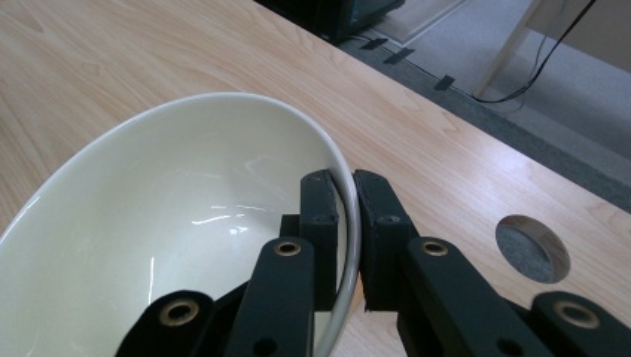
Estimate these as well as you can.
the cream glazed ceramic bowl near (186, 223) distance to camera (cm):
17.0
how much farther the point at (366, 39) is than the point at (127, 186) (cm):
142.9
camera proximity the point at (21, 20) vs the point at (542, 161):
point at (21, 20)
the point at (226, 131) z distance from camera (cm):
16.1
